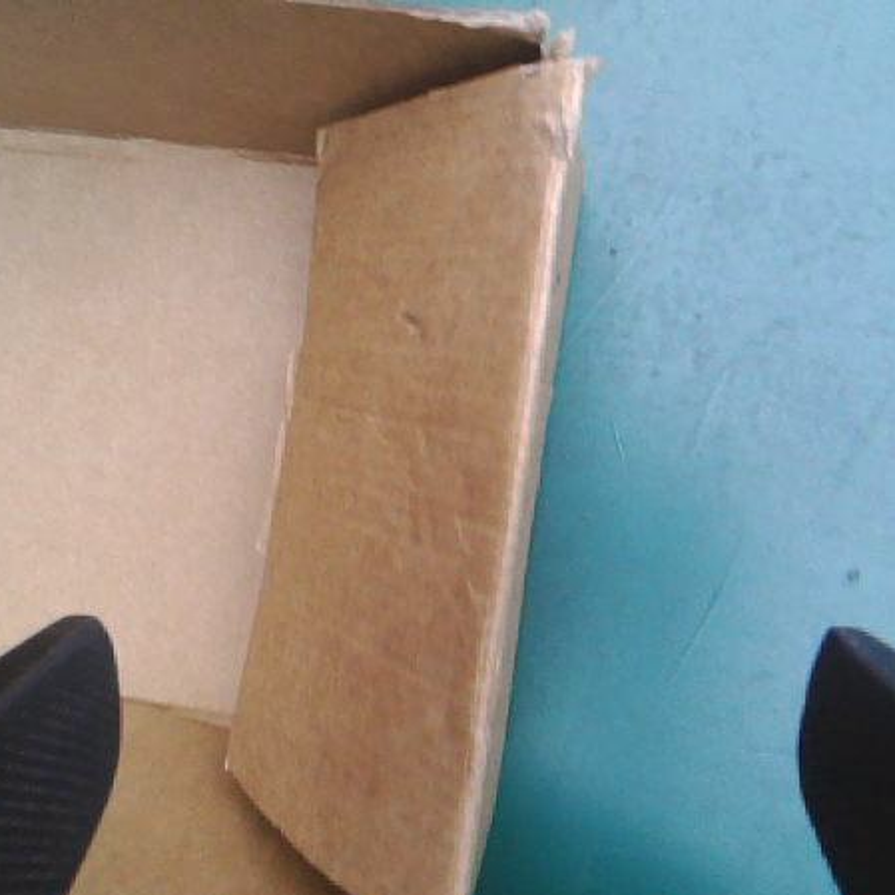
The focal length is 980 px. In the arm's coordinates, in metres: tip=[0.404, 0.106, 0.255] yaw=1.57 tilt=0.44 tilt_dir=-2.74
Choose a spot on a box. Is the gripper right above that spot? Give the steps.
Box: at (190, 288)
Spot straight below the gripper: (515, 619)
Error right in the picture: about -0.115 m
Error up in the picture: about 0.083 m
Picture right, in the arm's axes = (cos(yaw), sin(yaw)) = (cos(1.57), sin(1.57)) = (0.001, 1.000)
Picture up, in the arm's axes = (-sin(yaw), cos(yaw)) = (-1.000, 0.001)
Move = error right * picture right + error up * picture up = -0.115 * (0.001, 1.000) + 0.083 * (-1.000, 0.001) = (-0.083, -0.115) m
Target = tip + move = (0.404, 0.106) + (-0.083, -0.115) = (0.321, -0.009) m
Distance to move = sqrt((-0.083)^2 + (-0.115)^2) = 0.142 m
Lined up (within 0.02 m)? 0.142 >= 0.02, so no
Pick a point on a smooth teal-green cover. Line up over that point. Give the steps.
Smooth teal-green cover: at (824, 409)
Spot straight below the gripper: (515, 619)
Error right in the picture: about 0.075 m
Error up in the picture: about 0.047 m
Picture right, in the arm's axes = (cos(yaw), sin(yaw)) = (cos(1.57), sin(1.57)) = (0.001, 1.000)
Picture up, in the arm's axes = (-sin(yaw), cos(yaw)) = (-1.000, 0.001)
Move = error right * picture right + error up * picture up = 0.075 * (0.001, 1.000) + 0.047 * (-1.000, 0.001) = (-0.047, 0.075) m
Target = tip + move = (0.404, 0.106) + (-0.047, 0.075) = (0.357, 0.181) m
Distance to move = sqrt((-0.047)^2 + 0.075^2) = 0.089 m
Lined up before moving (within 0.02 m)? 0.089 >= 0.02, so no
